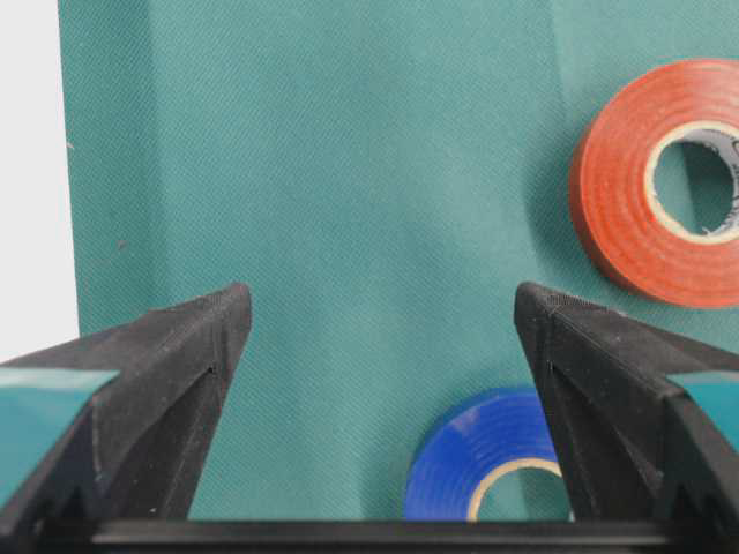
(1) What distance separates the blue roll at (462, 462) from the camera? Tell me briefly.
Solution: 21.3 cm.
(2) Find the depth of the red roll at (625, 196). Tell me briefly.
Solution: Approximately 21.5 cm.
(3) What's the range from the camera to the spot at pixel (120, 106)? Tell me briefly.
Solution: Looks like 24.0 cm.
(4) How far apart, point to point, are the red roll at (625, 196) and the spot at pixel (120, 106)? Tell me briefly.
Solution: ~16.1 cm
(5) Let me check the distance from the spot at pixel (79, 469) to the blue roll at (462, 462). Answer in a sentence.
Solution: It's about 13.9 cm.
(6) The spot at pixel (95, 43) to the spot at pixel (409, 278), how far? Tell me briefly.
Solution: ~12.9 cm
